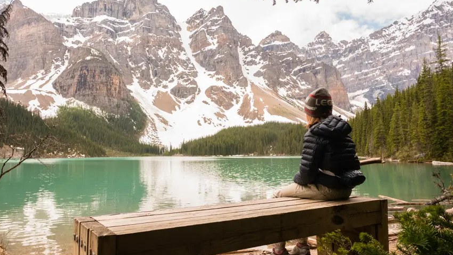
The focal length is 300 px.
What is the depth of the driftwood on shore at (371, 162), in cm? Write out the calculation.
Edges: (359, 162), (383, 160)
True size: about 31.4 cm
Size in the image = sqrt((383 - 359)^2 + (162 - 160)^2) = 24 px
Distance from the camera = focal length * true size / size in the image = 300 * 31.4 / 24 = 392.5 cm
